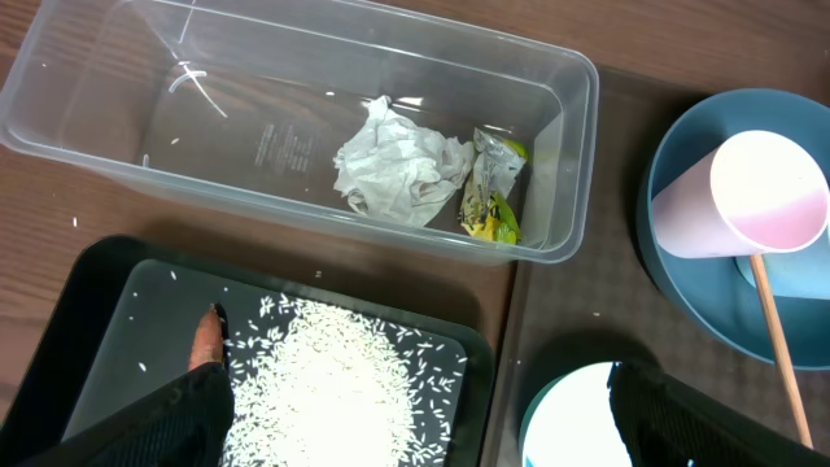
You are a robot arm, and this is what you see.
**Question:** Could you estimate how far the light-blue cup near x=796, y=270 is from the fingertips of the gripper? Reply in plain English.
**Answer:** The straight-line distance between the gripper tips and the light-blue cup near x=796, y=270 is 0.315 meters.

**Question:** The black tray near x=42, y=409: offset from the fingertips, in the hand frame? Reply in plain English.
**Answer:** The TCP reaches the black tray near x=42, y=409 after a tool-frame translation of 0.229 meters left, 0.136 meters down and 0.110 meters forward.

**Question:** For the pink cup near x=745, y=206, what's the left/right correction for the gripper? Reply in plain English.
**Answer:** The lateral move that lines the hand up with the pink cup near x=745, y=206 is 0.217 meters right.

**Question:** gripper pushed 0.3 meters where it points... still short of the pink cup near x=745, y=206? (Y/N)
**Answer:** N

